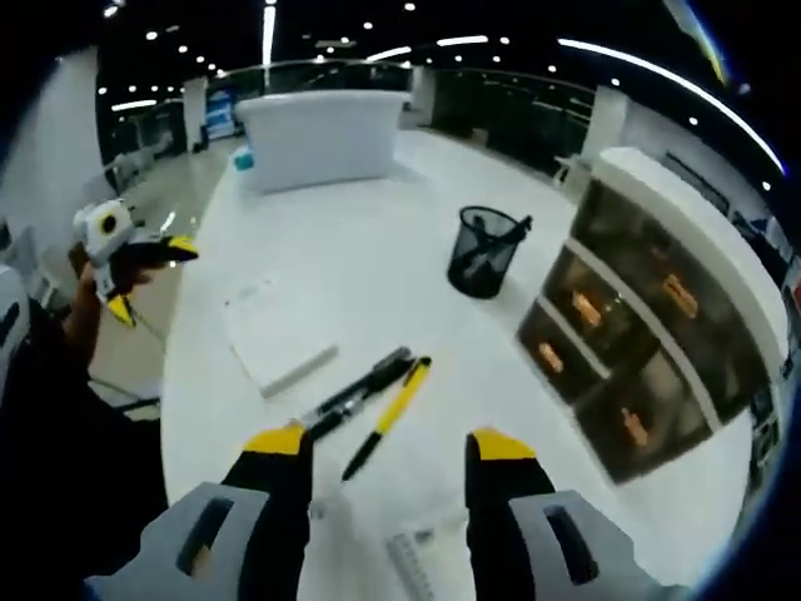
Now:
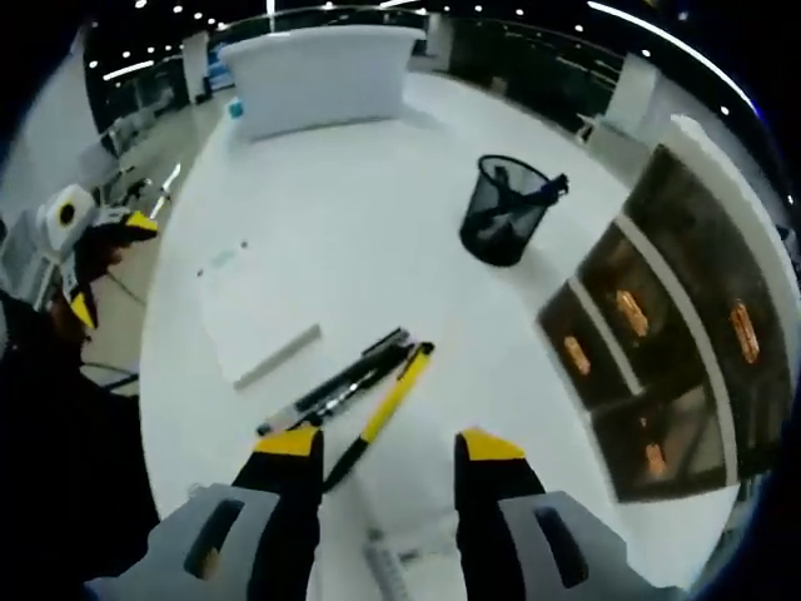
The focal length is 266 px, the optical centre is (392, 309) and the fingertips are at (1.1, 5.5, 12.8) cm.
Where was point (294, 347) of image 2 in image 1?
[315, 362]
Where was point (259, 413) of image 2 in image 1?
[285, 416]
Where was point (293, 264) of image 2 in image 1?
[309, 299]
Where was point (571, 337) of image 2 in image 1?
[544, 344]
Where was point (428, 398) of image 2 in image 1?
[429, 400]
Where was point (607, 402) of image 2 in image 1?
[584, 393]
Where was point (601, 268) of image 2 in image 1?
[558, 283]
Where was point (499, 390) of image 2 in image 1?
[489, 393]
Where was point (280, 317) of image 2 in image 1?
[303, 338]
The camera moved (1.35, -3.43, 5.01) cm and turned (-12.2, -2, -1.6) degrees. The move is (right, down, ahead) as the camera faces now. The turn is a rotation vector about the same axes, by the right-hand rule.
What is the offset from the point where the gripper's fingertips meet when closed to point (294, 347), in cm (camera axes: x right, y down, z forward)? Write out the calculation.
Same point in image 1: (315, 362)
Lens distortion: small
With the camera's turn undone = (315, 362) rotated by (12.2, 2, 1.6) degrees = (326, 302)
Parallax in y = 302 − 347 = -45 px
Pixels from centre = 302 − 309 = -7 px
Depth = (focal length × move down − pixels from centre × move ahead) ÷ parallax = (266 × (-3.43) − (-7) × 5.01) ÷ (-45) = (-912.38 − (-35.07)) ÷ (-45) = -877.31 ÷ (-45) = 19.5 cm
Right of the camera ≈ -7.6 cm
Down from the camera ≈ 2.9 cm
From the fingertips = (right, down, depth) − fingertips = (-7.6, 2.9, 19.5) − (1.1, 5.5, 12.8) = (-8.7, -2.6, 6.7) cm
Is that point where the fingertips would close? no
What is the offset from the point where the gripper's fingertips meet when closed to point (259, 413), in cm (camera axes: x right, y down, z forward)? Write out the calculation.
Same point in image 1: (285, 416)
Lens distortion: large, but it mostly cancels out here
With the camera's turn undone = (285, 416) rotated by (12.2, 2, 1.6) degrees = (299, 351)
Parallax in y = 351 − 413 = -62 px
Pixels from centre = 351 − 309 = 42 px
Depth = (focal length × move down − pixels from centre × move ahead) ÷ parallax = (266 × (-3.43) − 42 × 5.01) ÷ (-62) = (-912.38 − 210.42) ÷ (-62) = -1122.8 ÷ (-62) = 18.1 cm
Right of the camera ≈ -10.6 cm
Down from the camera ≈ 8.3 cm
From the fingertips = (right, down, depth) − fingertips = (-10.6, 8.3, 18.1) − (1.1, 5.5, 12.8) = (-11.7, 2.8, 5.3) cm
Is that point where the fingertips would close? no
